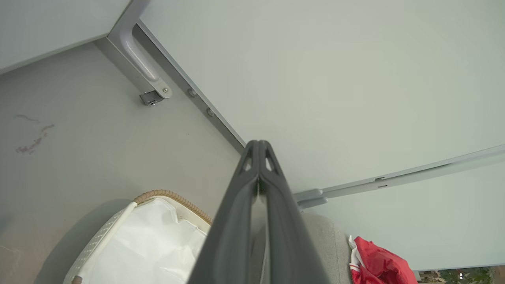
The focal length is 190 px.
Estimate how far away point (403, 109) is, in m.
0.573
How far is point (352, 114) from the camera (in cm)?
62.1
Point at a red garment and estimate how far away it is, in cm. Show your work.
Position in the image: (379, 267)
Edge pixels: (351, 260), (405, 260)
Apparent size = 405 - 351 = 54 px
Real size ≈ 13.5 cm
Depth = focal length * real size / apparent size = 190 * 13.5 / 54 = 47.5 cm
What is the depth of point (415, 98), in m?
0.543
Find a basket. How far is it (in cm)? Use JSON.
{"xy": [190, 213], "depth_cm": 41.7}
